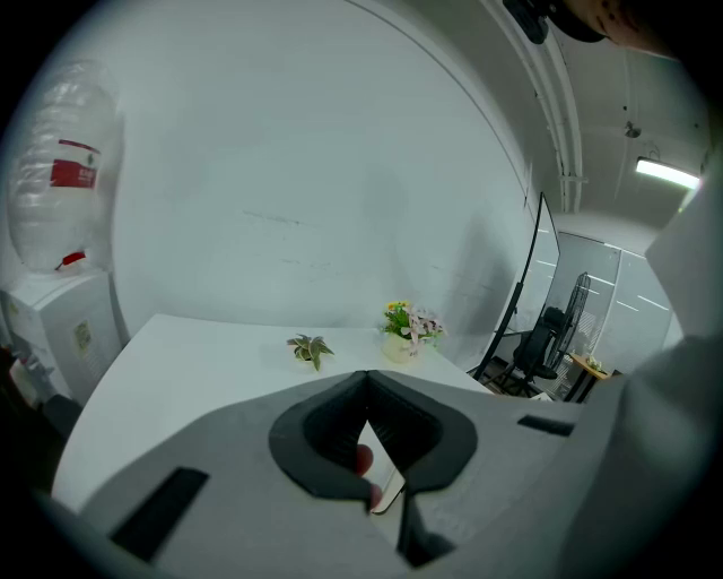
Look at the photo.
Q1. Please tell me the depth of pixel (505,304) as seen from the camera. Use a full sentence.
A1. From the lens, pixel (505,304) is about 171 centimeters away.

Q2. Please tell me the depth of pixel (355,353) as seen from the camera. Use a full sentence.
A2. From the lens, pixel (355,353) is about 47 centimeters away.

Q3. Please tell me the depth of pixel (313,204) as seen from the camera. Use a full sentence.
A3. From the lens, pixel (313,204) is about 47 centimeters away.

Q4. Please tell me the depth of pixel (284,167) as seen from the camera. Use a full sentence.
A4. From the lens, pixel (284,167) is about 40 centimeters away.

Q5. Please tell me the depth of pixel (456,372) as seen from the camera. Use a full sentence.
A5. From the lens, pixel (456,372) is about 50 centimeters away.

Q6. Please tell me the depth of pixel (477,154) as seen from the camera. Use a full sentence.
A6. From the lens, pixel (477,154) is about 74 centimeters away.

